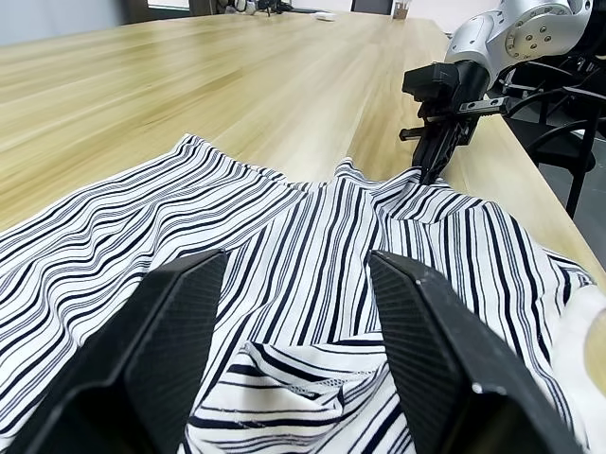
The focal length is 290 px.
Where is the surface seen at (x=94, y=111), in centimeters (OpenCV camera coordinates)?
(-29.3, -18.3, 39.7)

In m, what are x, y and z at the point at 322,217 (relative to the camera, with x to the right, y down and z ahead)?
(0.015, -0.022, 0.245)

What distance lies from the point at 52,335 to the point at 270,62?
2.420 feet

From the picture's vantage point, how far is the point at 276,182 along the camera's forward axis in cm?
29.2

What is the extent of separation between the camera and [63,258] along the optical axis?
7.89 inches

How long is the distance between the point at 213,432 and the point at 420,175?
0.939ft

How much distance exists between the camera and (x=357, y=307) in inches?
7.30

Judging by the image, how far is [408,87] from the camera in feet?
1.055

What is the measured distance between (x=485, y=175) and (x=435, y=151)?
8.1 cm

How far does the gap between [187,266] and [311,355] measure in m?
0.103

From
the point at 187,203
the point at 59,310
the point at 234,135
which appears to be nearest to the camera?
the point at 59,310

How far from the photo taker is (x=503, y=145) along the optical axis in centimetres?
41.6

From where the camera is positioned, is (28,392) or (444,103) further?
(444,103)

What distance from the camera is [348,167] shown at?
309mm

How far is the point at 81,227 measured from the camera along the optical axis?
22.6 centimetres

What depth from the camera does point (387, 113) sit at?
1.627 ft

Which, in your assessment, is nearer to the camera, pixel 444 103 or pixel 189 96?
pixel 444 103

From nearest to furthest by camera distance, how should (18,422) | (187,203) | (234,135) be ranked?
(18,422)
(187,203)
(234,135)

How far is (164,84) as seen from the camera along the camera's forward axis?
51.0cm

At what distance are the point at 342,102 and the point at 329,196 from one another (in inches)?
13.27

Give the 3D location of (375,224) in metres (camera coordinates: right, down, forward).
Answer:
(0.059, -0.016, 0.242)

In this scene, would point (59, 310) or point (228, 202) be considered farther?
point (228, 202)

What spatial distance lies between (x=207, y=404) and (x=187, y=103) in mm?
457
